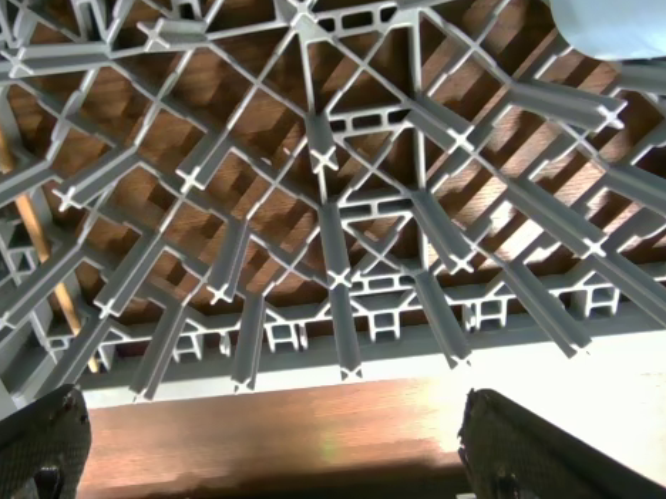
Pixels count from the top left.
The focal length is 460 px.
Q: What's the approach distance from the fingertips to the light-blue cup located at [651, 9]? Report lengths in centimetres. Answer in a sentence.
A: In the gripper's forward direction, the gap from the tips to the light-blue cup located at [651, 9] measures 11.0 centimeters.
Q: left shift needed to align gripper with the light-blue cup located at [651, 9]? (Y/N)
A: N.
